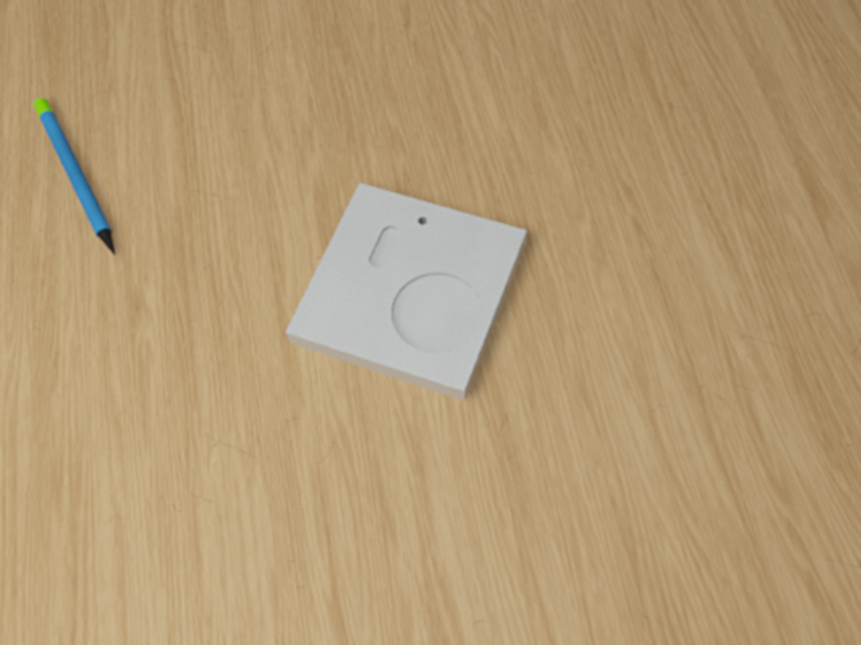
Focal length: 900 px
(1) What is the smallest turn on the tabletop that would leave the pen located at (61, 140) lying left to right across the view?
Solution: around 60 degrees
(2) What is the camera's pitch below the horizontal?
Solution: around 63 degrees
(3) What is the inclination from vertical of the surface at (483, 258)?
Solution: around 90 degrees
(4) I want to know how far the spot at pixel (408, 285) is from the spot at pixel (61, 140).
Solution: around 25.5 centimetres
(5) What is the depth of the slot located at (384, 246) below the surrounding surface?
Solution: around 0.3 centimetres
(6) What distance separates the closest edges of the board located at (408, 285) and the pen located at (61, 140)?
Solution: around 12.5 centimetres
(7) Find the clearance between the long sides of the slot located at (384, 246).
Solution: around 1.1 centimetres
